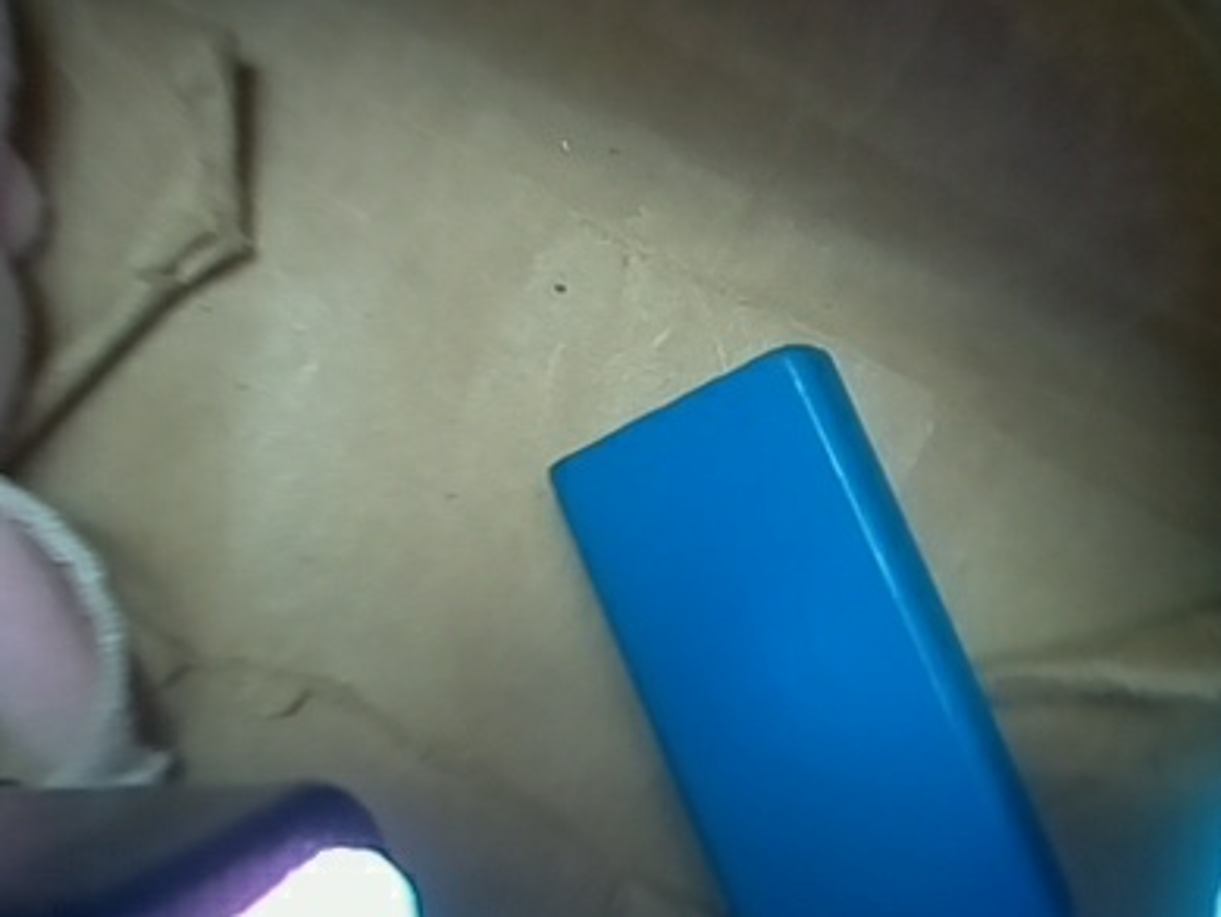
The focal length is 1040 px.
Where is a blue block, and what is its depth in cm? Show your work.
Location: (812, 696)
Opposite edges: (668, 763), (955, 639)
Size in the image = √((955 − 668)² + (763 − 639)²) = 313 px
Physical size ≈ 3.0 cm
Depth = focal length × physical size ÷ size in the image = 1040 × 3.0 ÷ 313 = 10.0 cm
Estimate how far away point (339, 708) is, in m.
0.109
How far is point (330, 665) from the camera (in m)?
0.109
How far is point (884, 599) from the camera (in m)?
0.098
